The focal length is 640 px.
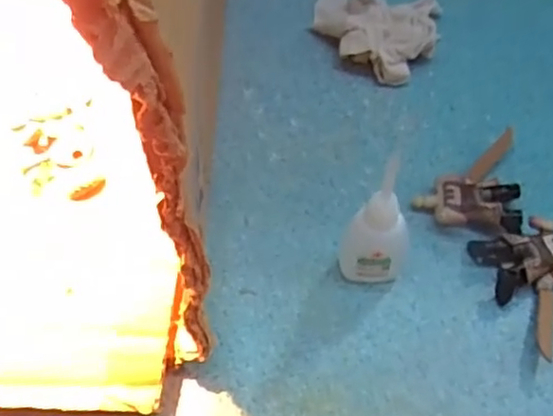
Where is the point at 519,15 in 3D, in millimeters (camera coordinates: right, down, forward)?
(179, -142, 468)

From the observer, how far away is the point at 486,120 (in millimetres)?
409

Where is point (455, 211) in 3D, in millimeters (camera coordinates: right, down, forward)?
(100, 2, 354)

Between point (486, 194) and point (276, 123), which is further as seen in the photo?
point (276, 123)

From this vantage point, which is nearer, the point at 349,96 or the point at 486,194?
the point at 486,194

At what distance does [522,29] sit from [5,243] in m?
0.38

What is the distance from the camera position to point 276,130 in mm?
407

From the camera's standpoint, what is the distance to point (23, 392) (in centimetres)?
30.7

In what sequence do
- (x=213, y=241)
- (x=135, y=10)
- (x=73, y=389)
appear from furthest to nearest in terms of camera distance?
(x=213, y=241), (x=73, y=389), (x=135, y=10)

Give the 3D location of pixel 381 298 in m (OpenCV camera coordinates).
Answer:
(0.056, 0.048, 0.343)

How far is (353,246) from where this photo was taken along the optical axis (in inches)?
12.94

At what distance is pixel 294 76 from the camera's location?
431 millimetres

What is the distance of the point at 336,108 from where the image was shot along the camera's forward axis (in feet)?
1.37

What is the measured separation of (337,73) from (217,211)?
0.14m

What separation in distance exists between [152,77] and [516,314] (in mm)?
256

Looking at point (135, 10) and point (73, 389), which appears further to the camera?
point (73, 389)

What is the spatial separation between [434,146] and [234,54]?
14.9cm

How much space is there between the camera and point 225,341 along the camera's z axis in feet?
1.07

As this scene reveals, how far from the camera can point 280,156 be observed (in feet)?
1.30

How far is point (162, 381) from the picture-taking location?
30.7cm

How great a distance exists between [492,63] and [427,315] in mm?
201

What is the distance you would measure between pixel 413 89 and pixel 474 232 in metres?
0.11

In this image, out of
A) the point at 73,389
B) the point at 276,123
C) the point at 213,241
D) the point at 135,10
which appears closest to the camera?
the point at 135,10
